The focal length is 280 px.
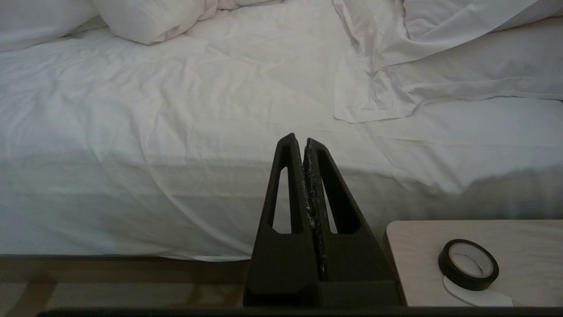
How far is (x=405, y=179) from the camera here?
1.301 ft

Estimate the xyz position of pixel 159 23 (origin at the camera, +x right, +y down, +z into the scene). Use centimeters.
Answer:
(-26.4, -29.8, 62.1)

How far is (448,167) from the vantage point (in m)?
0.40

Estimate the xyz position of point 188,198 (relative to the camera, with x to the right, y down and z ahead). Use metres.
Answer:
(-0.139, 0.057, 0.428)

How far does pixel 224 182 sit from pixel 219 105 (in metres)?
0.13

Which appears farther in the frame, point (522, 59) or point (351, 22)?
point (351, 22)

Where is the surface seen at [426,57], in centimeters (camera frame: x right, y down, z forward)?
(21.5, -15.2, 42.0)

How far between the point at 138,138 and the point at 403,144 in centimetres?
38.4

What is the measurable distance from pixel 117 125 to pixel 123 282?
66.5 centimetres

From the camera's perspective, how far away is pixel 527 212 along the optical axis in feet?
1.43

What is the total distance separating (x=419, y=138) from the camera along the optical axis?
406 millimetres

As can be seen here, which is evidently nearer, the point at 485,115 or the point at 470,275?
the point at 470,275

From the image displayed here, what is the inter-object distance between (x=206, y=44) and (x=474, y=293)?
2.167 feet

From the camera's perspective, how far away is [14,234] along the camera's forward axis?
50.0 centimetres

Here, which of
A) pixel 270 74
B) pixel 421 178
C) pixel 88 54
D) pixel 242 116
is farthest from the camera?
pixel 88 54

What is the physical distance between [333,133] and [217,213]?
0.702 ft

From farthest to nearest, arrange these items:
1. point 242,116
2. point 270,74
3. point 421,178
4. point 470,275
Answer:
point 270,74 > point 242,116 > point 421,178 > point 470,275

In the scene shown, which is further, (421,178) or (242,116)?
(242,116)

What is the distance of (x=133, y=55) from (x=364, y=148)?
528 millimetres

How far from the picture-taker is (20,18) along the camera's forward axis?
613mm

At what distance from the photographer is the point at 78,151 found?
16.42 inches

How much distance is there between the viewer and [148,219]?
1.515ft

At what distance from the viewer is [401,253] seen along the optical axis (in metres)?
0.34
